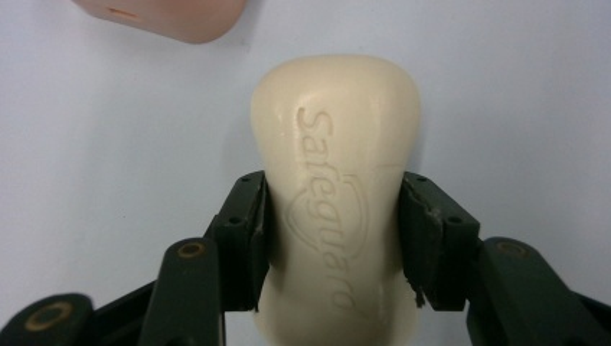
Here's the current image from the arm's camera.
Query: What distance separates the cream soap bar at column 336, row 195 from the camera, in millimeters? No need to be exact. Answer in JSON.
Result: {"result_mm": 77}
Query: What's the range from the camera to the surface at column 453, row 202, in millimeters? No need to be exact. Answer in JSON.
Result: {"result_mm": 78}
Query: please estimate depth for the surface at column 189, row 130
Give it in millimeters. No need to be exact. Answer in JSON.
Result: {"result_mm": 139}
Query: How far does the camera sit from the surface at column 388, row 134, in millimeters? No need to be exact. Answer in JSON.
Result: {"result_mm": 77}
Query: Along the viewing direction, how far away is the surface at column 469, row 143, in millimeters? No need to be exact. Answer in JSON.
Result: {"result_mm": 124}
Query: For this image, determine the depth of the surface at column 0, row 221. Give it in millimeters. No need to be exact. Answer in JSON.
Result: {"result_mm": 150}
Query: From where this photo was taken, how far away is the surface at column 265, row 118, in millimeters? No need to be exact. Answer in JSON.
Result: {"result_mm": 81}
